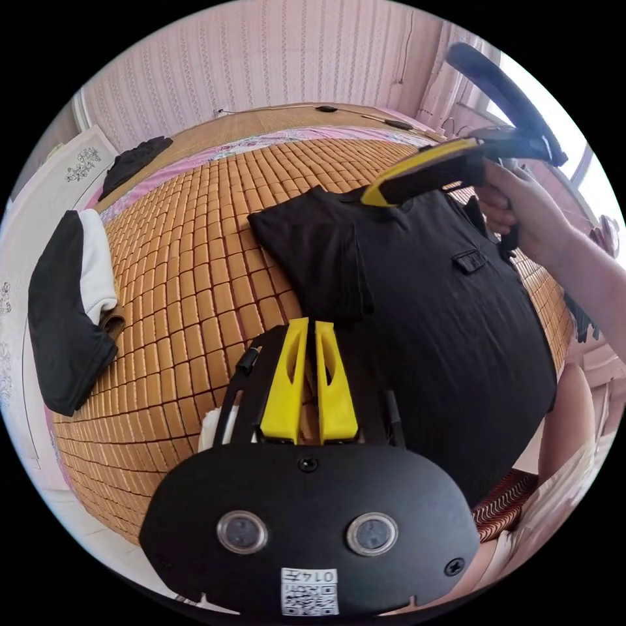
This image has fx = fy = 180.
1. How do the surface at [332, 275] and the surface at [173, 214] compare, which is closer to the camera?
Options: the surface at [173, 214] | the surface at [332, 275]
the surface at [332, 275]
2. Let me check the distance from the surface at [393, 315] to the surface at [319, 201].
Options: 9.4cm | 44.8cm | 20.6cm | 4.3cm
20.6cm
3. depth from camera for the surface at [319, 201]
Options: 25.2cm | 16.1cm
25.2cm
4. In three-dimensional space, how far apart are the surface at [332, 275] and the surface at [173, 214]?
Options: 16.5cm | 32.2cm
32.2cm
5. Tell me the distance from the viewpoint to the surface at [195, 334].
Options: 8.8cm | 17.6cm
17.6cm
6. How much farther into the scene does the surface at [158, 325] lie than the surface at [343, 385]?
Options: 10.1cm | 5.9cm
10.1cm
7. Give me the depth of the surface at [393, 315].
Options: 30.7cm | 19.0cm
19.0cm
